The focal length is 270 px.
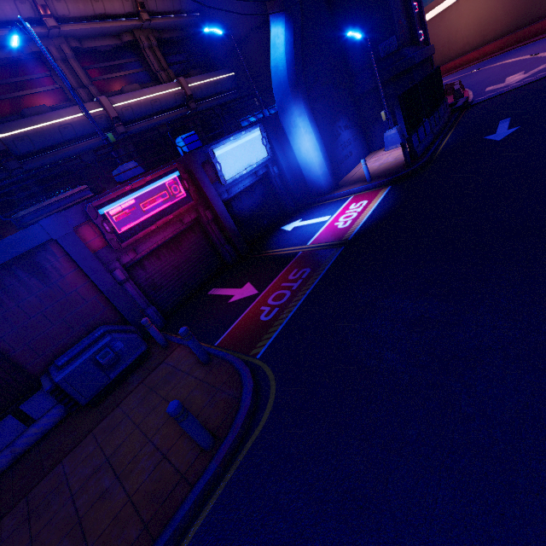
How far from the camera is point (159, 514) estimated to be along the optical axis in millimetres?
3938

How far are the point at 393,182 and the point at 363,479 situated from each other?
37.6 ft

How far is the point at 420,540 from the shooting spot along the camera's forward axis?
2.70 meters

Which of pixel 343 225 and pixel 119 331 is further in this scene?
pixel 343 225

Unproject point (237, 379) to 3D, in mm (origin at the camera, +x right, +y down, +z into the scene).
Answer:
(-725, 2176, 5594)

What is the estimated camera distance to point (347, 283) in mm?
7000

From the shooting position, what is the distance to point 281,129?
15062 mm

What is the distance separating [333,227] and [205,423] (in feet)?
26.7

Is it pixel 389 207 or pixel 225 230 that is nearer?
pixel 389 207

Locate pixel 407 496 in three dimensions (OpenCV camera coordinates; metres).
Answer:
(1.48, 2.47, 3.01)

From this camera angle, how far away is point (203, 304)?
1018 cm

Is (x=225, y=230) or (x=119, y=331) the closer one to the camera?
(x=119, y=331)

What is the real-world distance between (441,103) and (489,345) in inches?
669

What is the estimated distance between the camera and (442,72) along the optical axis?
4166cm

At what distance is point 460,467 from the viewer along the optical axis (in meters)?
3.02

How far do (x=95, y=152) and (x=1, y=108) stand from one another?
24.5 feet

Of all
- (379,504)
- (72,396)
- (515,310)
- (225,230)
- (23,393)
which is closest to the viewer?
(379,504)

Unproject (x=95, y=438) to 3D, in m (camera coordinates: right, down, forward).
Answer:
(-3.97, 3.70, 6.12)

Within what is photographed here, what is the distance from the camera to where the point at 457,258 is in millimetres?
5887

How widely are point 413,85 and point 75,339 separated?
16957mm

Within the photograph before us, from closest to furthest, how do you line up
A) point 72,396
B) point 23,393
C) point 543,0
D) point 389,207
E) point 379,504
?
point 379,504, point 72,396, point 23,393, point 389,207, point 543,0

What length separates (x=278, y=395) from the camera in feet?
16.4

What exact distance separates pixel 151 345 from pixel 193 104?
15.1m
